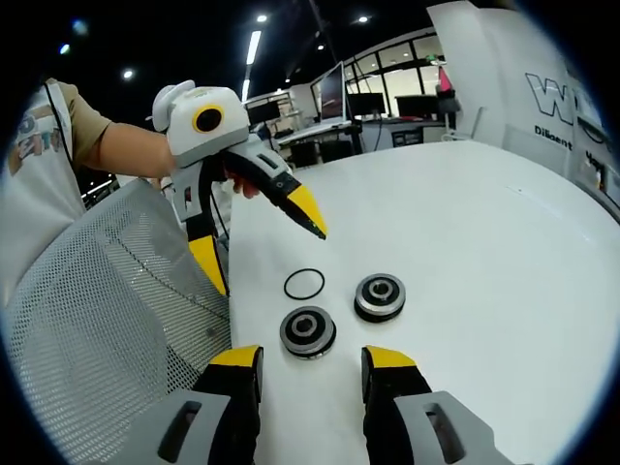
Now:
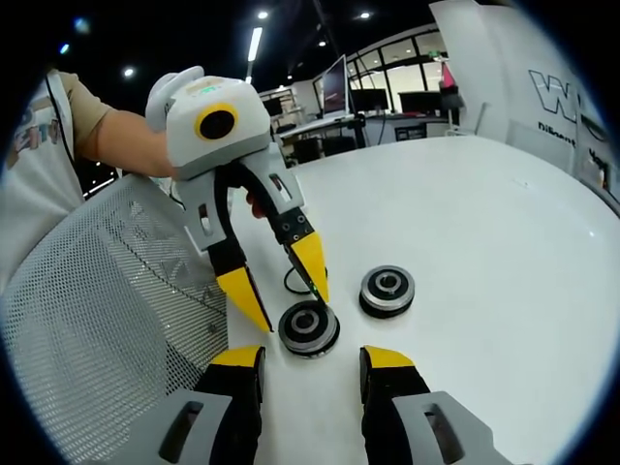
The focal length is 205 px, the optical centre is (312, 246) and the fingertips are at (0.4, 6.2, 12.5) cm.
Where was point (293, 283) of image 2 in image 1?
[292, 289]
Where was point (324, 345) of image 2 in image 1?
[322, 347]
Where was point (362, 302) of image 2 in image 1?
[357, 308]
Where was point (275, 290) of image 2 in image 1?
[276, 295]
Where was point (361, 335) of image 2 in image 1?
[356, 338]
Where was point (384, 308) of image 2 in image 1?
[377, 313]
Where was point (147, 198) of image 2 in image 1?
[152, 206]
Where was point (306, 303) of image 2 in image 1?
[305, 308]
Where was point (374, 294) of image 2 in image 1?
[368, 300]
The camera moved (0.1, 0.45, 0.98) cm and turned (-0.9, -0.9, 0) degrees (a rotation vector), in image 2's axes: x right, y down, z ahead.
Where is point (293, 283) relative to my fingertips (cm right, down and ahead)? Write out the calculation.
Same point in image 1: (292, 289)
Lens distortion: small
Corrected for the turn = (292, 289) rotated by (0.9, 0.9, 0) degrees = (295, 286)
Disparity in y = 286 - 283 = 3 px, too small to triangulate
Depth ≈ 19.4 cm
Right of the camera = (x - centre x) * depth / focal length = (293 - 312) * 19.4 / 205 = -1.8 cm
Down from the camera = (y - centre y) * depth / focal length = (283 - 246) * 19.4 / 205 = 3.5 cm
Offset = (right, down, depth) - fingertips = (-1.8, 3.5, 19.4) - (0.4, 6.2, 12.5) = (-2.2, -2.7, 6.9) cm
Between the fingers? no
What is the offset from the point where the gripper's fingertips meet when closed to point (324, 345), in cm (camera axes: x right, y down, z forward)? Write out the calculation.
Same point in image 1: (322, 347)
Lens distortion: small
Corrected for the turn = (322, 347) rotated by (0.9, 0.9, 0) degrees = (325, 343)
Disparity in y = 343 - 345 = -2 px, too small to triangulate
Depth ≈ 12.4 cm
Right of the camera ≈ 0.8 cm
Down from the camera ≈ 6.5 cm
Offset = (right, down, depth) - fingertips = (0.8, 6.5, 12.4) - (0.4, 6.2, 12.5) = (0.4, 0.3, -0.1) cm
Between the fingers? yes
